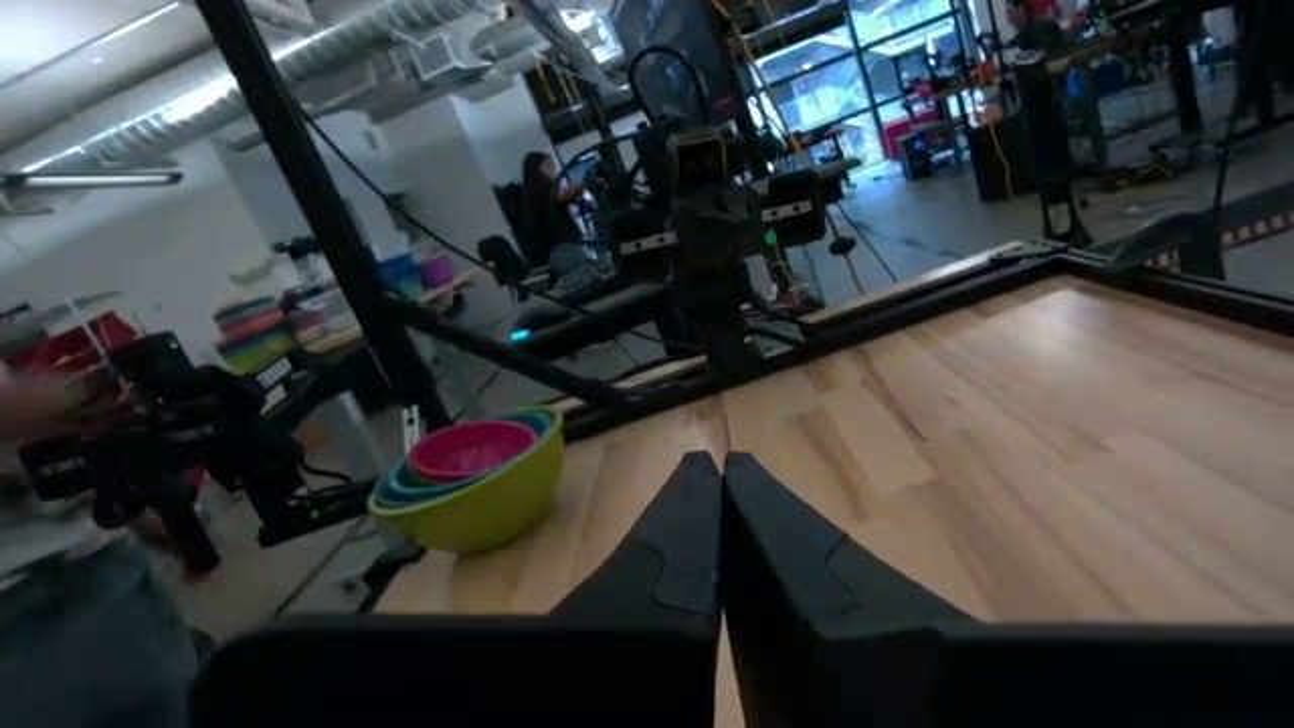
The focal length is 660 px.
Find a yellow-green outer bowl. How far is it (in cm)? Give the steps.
Pixel: (486, 508)
Opposite edges: (407, 535), (562, 457)
Apparent size = √((562 - 407)² + (535 - 457)²) = 174 px
Physical size ≈ 14.2 cm
Depth = focal length × physical size / apparent size = 660 × 14.2 / 174 = 53.9 cm
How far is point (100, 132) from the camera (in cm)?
407.7
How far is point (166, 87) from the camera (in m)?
4.084
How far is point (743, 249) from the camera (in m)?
0.557
